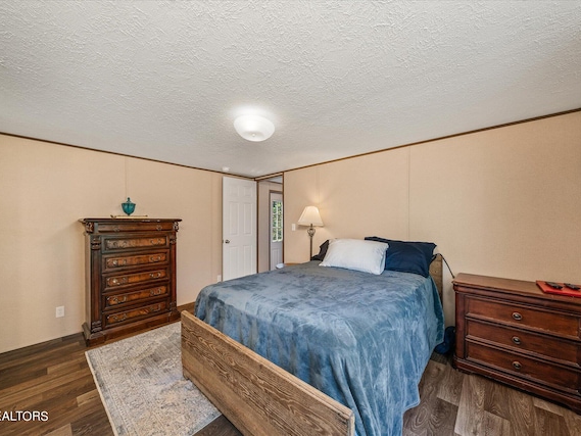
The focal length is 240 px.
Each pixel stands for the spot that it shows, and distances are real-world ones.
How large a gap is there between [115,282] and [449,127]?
387cm

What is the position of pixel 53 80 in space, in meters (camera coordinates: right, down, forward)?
(-1.50, -0.87, 1.43)

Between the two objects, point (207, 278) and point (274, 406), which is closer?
point (274, 406)

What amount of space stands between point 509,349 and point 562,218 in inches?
46.7

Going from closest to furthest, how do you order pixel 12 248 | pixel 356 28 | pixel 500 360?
pixel 356 28, pixel 500 360, pixel 12 248

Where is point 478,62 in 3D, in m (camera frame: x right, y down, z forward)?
(1.07, -0.89, 1.39)

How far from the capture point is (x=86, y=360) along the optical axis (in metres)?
2.16

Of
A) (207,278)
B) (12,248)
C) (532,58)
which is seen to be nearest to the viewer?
(532,58)

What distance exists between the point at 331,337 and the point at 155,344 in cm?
220

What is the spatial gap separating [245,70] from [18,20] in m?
1.02

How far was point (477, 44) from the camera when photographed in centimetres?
125

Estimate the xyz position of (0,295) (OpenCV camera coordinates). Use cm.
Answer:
(-295, 79, 228)

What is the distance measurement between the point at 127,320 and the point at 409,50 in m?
3.55

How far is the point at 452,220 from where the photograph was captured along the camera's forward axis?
8.46 feet

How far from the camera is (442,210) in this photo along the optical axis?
264 cm

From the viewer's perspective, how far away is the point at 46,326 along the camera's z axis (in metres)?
2.52

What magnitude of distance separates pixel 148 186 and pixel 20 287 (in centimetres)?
172

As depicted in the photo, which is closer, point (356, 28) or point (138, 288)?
point (356, 28)

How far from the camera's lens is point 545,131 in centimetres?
215

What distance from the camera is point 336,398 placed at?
3.64 ft

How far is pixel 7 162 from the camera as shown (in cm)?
232

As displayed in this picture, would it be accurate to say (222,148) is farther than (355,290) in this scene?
Yes

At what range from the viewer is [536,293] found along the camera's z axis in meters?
1.81
